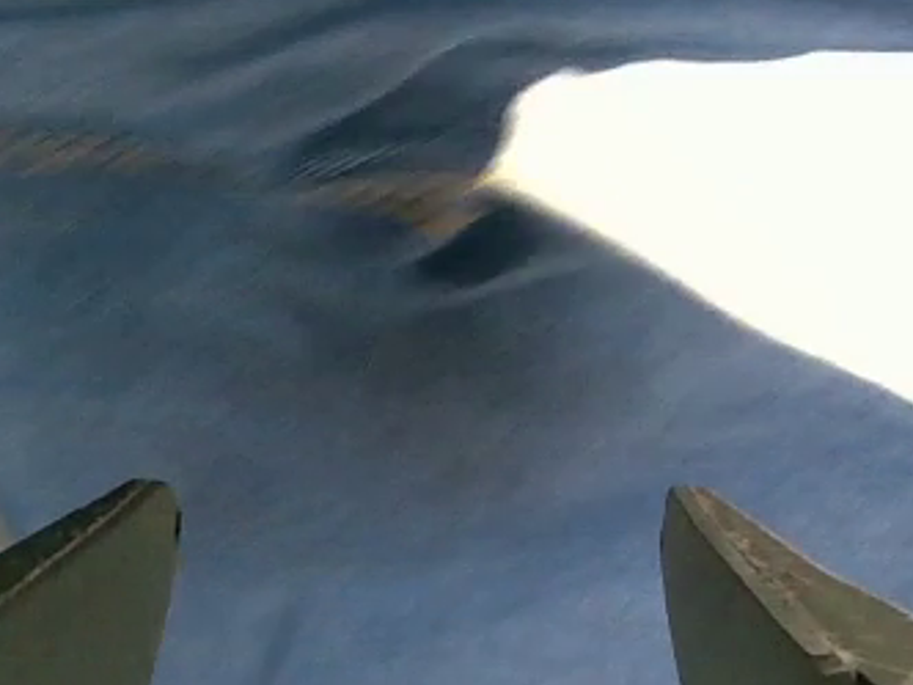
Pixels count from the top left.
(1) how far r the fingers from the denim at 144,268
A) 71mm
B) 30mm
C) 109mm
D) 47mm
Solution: A) 71mm
